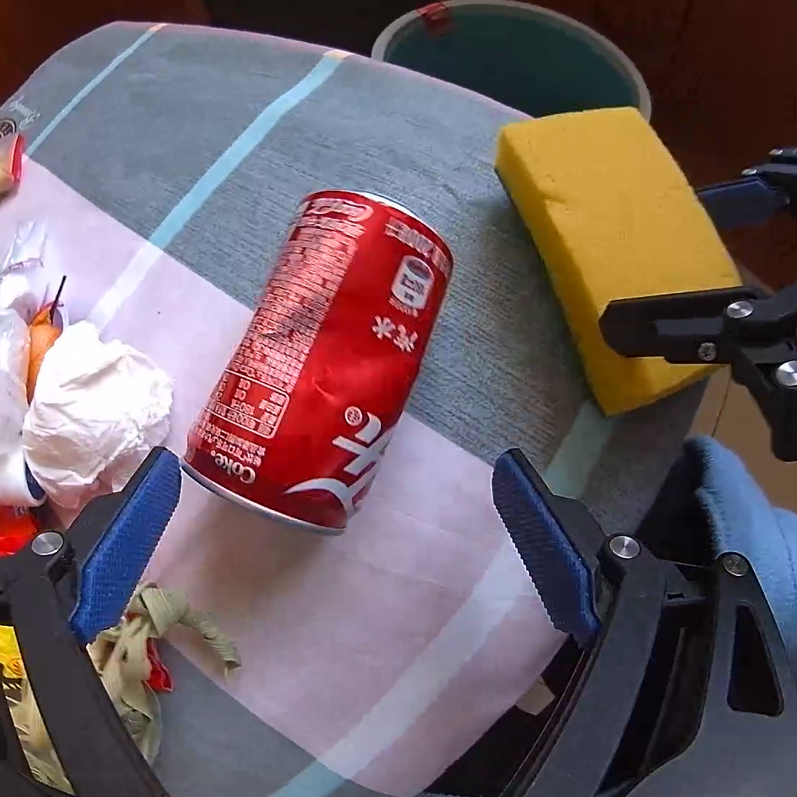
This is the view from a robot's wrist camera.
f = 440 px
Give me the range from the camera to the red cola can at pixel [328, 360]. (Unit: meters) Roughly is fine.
0.11 meters
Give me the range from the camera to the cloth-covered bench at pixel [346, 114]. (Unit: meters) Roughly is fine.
0.21 meters
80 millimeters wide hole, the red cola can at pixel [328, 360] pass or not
Yep
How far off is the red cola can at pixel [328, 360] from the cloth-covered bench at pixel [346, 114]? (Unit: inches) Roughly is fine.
6 inches
